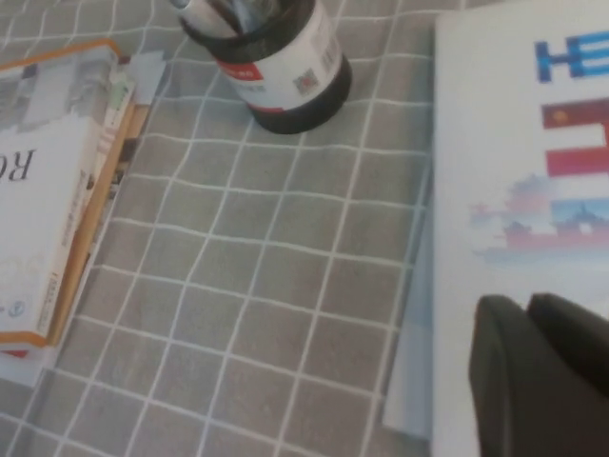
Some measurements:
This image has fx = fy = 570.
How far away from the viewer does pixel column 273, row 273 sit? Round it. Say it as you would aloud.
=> thirty-eight centimetres
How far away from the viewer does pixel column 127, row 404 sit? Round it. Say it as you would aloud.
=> thirty-eight centimetres
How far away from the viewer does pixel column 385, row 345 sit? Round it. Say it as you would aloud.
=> thirty-three centimetres
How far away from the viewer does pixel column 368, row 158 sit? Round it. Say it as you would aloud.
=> thirty-nine centimetres
